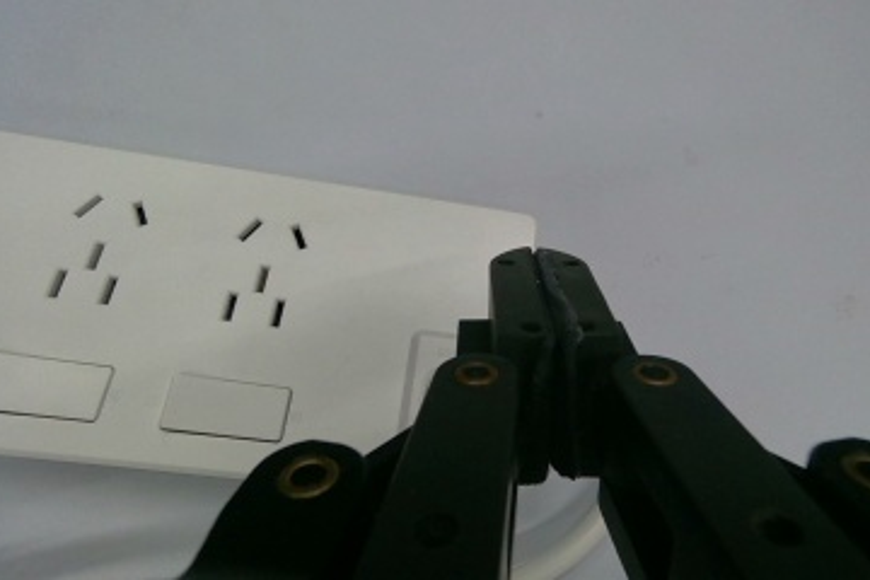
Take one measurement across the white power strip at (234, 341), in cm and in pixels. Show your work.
Real size ≈ 8.4 cm
Edges: (214, 472), (261, 174)
Size in pixels = √((261 - 214)² + (472 - 174)²) = 302 px
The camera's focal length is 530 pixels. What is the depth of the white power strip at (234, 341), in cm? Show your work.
Depth = focal length · real size / size in pixels = 530 · 8.4 / 302 = 14.7 cm
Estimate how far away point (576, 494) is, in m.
0.160
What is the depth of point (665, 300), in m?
0.188
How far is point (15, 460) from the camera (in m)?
0.142
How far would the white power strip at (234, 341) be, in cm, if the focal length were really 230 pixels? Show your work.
Depth = focal length · real size / size in pixels = 230 · 8.4 / 302 = 6.4 cm
